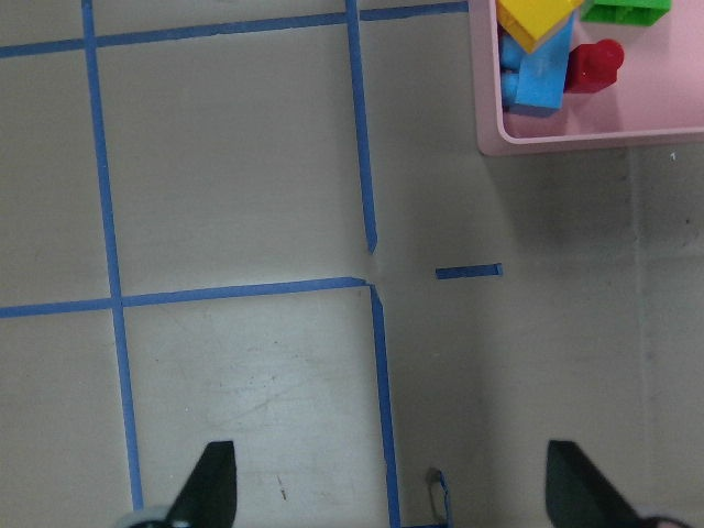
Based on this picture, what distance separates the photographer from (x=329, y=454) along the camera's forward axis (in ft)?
1.564

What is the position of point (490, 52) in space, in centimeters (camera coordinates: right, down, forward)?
(9.9, -15.7, 37.5)

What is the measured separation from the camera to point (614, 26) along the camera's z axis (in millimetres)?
454

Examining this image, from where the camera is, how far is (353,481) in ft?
1.566

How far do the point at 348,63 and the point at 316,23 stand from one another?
4.6 cm

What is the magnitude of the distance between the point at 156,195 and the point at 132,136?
2.27 inches

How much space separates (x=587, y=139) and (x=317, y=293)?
0.255 metres

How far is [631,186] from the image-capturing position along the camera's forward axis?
0.461 meters

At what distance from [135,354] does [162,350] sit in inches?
1.00

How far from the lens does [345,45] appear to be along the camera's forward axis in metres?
0.461

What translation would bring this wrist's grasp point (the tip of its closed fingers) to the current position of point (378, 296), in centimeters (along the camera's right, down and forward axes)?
(1.0, -3.0, 31.0)

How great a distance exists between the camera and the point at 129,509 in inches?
18.95

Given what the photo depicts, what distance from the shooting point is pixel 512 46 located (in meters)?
0.428

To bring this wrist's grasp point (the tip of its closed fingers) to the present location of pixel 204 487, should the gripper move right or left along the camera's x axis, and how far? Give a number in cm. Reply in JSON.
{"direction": "left", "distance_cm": 4.8}

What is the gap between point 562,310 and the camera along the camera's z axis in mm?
466

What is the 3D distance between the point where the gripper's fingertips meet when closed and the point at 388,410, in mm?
323

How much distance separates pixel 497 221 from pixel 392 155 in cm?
11.3

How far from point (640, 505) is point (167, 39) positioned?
2.009 feet

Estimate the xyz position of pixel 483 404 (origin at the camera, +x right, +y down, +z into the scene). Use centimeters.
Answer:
(11.9, 12.8, 47.2)

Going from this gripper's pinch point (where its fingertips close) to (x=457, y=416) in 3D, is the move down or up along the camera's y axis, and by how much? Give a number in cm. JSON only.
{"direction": "down", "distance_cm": 8.2}

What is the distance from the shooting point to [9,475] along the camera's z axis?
0.482 meters

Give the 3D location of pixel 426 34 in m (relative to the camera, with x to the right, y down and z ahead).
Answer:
(0.064, -0.209, 0.460)
